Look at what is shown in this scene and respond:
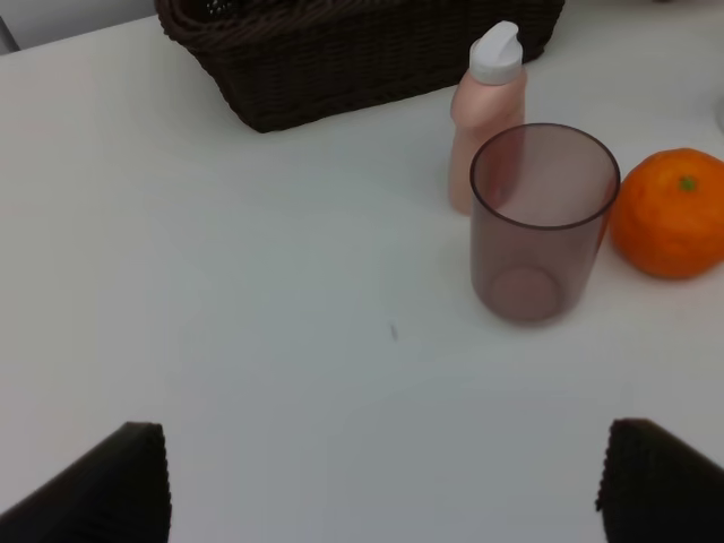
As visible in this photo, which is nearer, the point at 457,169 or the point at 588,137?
the point at 588,137

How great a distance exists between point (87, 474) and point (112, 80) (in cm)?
51.6

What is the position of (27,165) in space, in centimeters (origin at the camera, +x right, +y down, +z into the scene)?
(-23.9, -7.3, 49.9)

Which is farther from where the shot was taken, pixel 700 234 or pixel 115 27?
pixel 115 27

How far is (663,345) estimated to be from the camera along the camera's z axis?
38.7 cm

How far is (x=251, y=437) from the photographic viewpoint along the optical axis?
0.37 meters

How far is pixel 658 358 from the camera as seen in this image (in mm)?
383

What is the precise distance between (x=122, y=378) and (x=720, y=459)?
32.2 cm

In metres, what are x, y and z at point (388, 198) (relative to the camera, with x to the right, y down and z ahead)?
(0.019, -0.046, 0.462)

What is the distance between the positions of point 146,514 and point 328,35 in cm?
39.7

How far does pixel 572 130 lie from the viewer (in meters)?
0.35

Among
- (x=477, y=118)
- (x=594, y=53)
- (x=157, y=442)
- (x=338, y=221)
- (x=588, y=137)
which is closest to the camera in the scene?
(x=157, y=442)

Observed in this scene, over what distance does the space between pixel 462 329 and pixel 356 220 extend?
105 mm

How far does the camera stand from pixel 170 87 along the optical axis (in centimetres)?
54.0

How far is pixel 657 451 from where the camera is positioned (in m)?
0.10

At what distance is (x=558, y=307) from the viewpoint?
379 millimetres

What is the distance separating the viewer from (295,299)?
1.379ft

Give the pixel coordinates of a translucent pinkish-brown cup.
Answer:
(543, 226)
